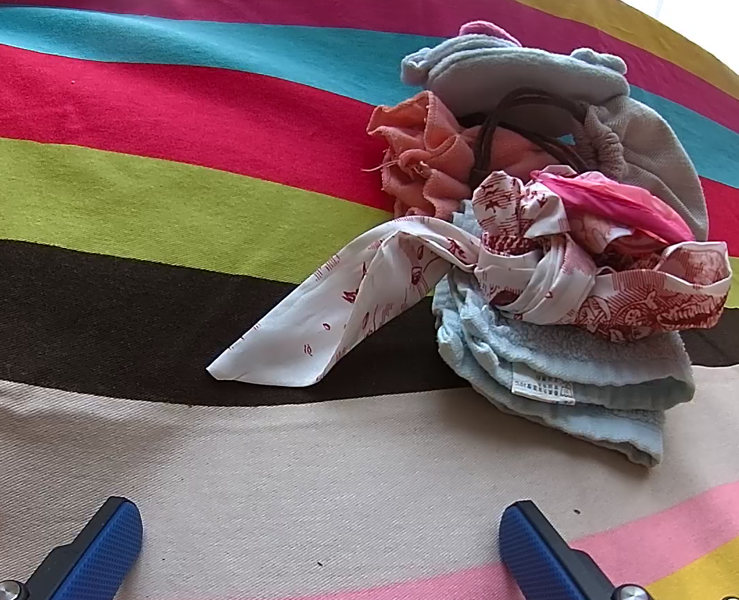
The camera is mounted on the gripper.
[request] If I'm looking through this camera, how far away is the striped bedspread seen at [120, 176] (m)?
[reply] 0.137
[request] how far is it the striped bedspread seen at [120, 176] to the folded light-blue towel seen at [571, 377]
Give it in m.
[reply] 0.171
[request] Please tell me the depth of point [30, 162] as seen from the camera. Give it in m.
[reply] 0.122
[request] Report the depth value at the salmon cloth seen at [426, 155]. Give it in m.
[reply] 0.155
